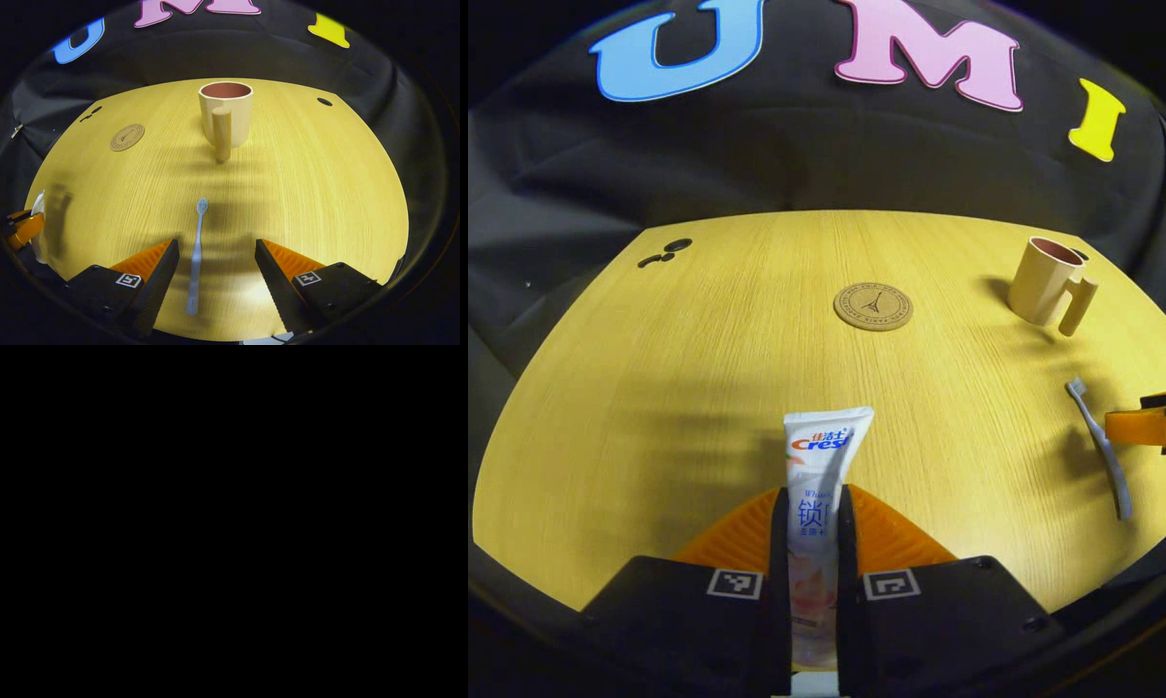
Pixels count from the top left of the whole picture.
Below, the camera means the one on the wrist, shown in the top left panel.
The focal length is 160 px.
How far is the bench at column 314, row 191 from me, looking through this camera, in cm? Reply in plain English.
19.9 centimetres or so.
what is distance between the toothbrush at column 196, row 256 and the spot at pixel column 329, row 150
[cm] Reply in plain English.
Looks like 29.4 centimetres.
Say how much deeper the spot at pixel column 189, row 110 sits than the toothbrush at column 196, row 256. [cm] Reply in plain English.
Roughly 17.4 centimetres farther from the camera.
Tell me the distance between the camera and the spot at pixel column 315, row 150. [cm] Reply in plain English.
The spot at pixel column 315, row 150 sits about 24.7 centimetres away.
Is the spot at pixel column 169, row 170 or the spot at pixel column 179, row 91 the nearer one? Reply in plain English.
Going with the spot at pixel column 169, row 170.
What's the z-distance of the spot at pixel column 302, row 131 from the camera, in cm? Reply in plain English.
I'd say 27.8 centimetres.
